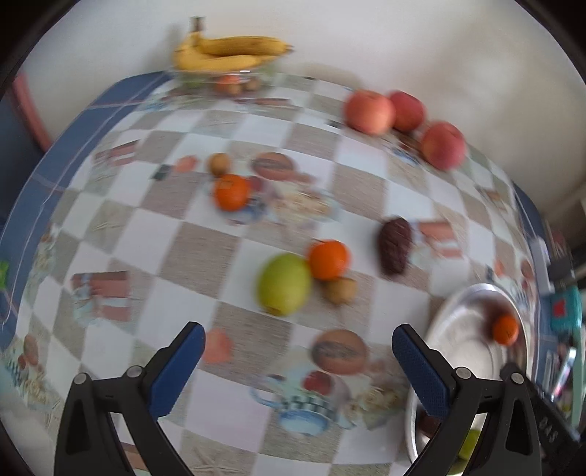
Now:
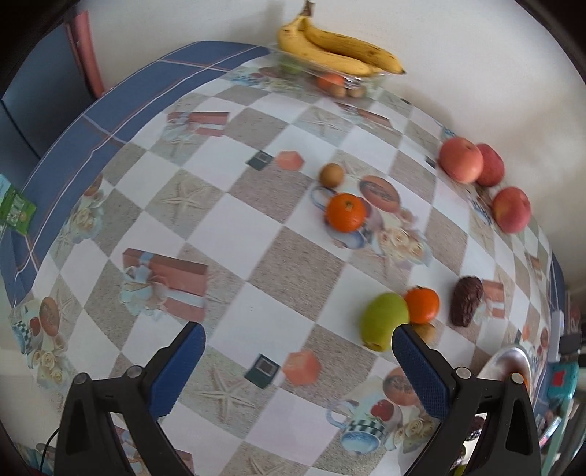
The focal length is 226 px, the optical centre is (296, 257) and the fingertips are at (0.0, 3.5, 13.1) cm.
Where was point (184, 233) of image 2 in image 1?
[110, 249]
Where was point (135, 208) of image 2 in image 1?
[76, 241]
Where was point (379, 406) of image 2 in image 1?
[313, 379]
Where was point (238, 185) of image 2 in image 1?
[146, 198]
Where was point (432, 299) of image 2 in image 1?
[334, 249]
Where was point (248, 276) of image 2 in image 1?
[157, 271]
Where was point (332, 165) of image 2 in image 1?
[217, 155]
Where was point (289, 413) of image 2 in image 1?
[214, 395]
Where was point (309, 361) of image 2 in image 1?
[220, 339]
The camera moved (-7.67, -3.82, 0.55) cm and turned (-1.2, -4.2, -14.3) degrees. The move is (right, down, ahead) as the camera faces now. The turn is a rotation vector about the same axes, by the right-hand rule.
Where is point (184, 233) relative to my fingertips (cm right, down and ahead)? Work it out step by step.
In image 1: (110, 249)
Lens distortion: too large to triangulate
Depth: about 19.2 cm
Right of the camera: about -10.5 cm
Down from the camera: about -2.3 cm
Offset = (right, down, depth) - fingertips = (-10.5, -2.3, 19.2) - (0.0, 3.5, 13.1) = (-10.5, -5.8, 6.1) cm
Is that point where the fingertips would close? no
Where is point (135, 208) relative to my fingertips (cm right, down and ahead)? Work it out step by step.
In image 1: (76, 241)
Lens distortion: too large to triangulate
Depth: about 19.1 cm
Right of the camera: about -17.2 cm
Down from the camera: about -5.2 cm
Offset = (right, down, depth) - fingertips = (-17.2, -5.2, 19.1) - (0.0, 3.5, 13.1) = (-17.2, -8.7, 6.0) cm
Is that point where the fingertips would close? no
